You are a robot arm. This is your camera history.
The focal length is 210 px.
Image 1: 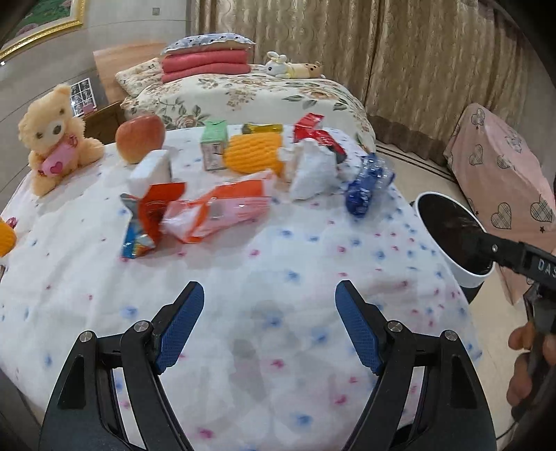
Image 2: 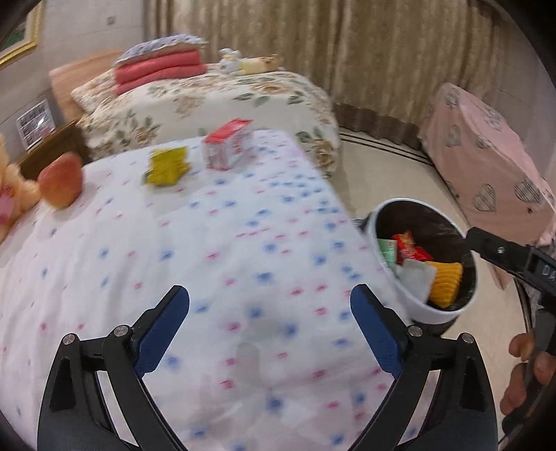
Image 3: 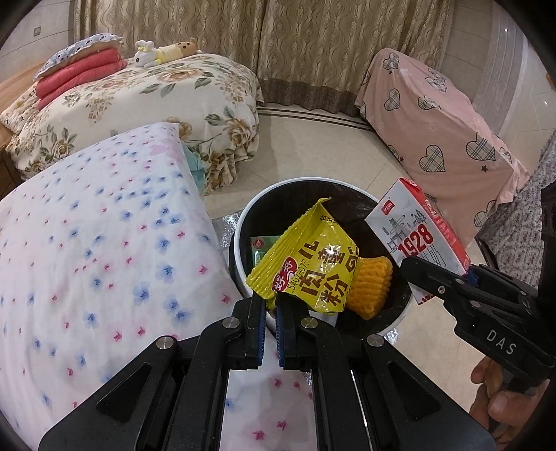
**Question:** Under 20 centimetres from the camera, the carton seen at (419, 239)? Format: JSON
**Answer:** {"result": true}

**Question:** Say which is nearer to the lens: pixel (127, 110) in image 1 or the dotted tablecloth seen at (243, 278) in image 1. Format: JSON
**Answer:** {"result": "dotted tablecloth seen at (243, 278) in image 1"}

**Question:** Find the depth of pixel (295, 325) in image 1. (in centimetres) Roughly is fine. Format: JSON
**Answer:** {"result_cm": 14}

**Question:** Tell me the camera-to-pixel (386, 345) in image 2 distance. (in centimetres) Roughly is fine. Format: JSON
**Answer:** {"result_cm": 7}

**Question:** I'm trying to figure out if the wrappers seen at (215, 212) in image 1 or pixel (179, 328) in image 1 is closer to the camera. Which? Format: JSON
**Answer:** {"result": "pixel (179, 328) in image 1"}

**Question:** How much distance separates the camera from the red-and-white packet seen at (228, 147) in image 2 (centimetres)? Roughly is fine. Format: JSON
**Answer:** {"result_cm": 27}

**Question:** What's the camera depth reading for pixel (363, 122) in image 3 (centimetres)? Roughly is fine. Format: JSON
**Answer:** {"result_cm": 173}

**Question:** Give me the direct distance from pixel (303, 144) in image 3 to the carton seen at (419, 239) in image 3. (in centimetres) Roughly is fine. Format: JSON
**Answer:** {"result_cm": 127}

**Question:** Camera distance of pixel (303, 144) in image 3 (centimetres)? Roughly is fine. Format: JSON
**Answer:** {"result_cm": 127}

